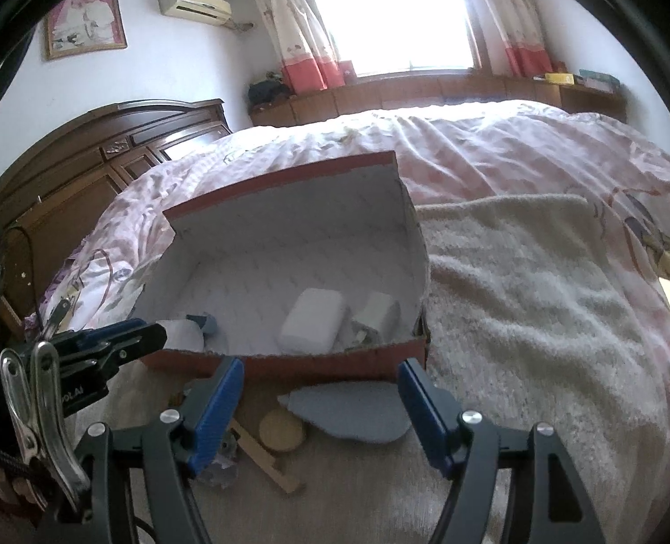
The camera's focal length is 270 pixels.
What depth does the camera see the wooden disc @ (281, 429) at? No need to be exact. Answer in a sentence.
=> The depth at the wooden disc @ (281, 429) is 155 mm.
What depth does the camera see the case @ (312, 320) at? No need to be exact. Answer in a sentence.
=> The depth at the case @ (312, 320) is 199 mm.
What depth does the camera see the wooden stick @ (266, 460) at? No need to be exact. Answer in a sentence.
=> The depth at the wooden stick @ (266, 460) is 140 mm.
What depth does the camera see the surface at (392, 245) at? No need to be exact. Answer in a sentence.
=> The depth at the surface at (392, 245) is 265 mm.
